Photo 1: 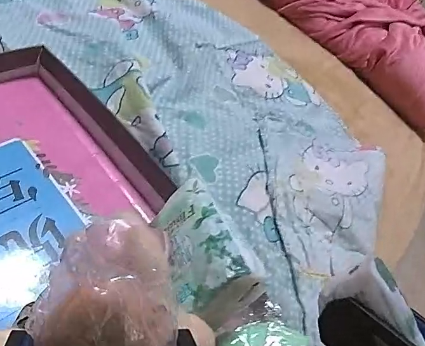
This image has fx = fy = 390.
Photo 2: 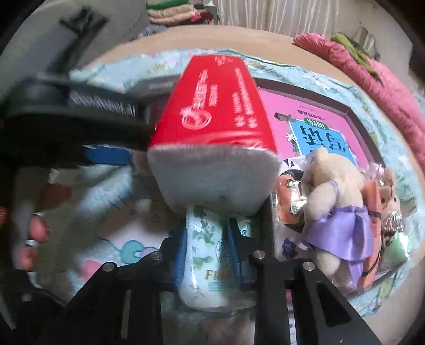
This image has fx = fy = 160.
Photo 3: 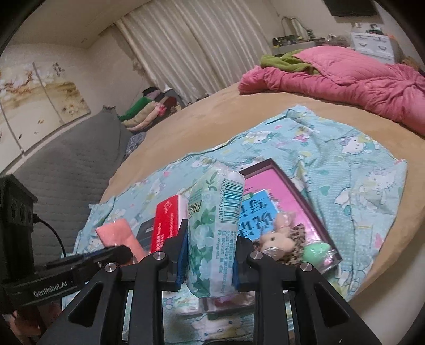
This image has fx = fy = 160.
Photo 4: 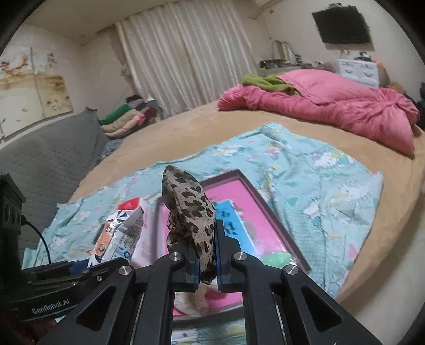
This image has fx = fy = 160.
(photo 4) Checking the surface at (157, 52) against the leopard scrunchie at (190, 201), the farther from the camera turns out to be the surface at (157, 52).
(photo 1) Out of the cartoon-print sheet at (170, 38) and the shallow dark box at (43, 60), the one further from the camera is the cartoon-print sheet.
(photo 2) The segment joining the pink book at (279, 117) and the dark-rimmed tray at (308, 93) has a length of eleven centimetres.
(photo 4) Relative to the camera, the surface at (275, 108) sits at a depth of seventy-seven centimetres.
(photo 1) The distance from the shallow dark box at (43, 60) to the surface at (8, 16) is twelve centimetres.
